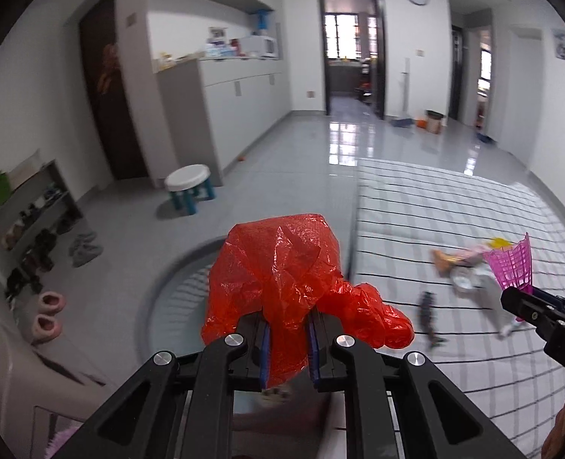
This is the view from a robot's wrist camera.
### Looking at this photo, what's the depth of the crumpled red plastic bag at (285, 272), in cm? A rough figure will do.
10

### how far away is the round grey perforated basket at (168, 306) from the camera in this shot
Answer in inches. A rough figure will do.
12

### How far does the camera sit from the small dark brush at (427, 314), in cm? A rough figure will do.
23

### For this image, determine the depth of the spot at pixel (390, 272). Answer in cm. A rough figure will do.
29

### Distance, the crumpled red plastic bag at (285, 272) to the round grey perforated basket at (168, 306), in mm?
275

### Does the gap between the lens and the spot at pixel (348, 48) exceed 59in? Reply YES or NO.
YES

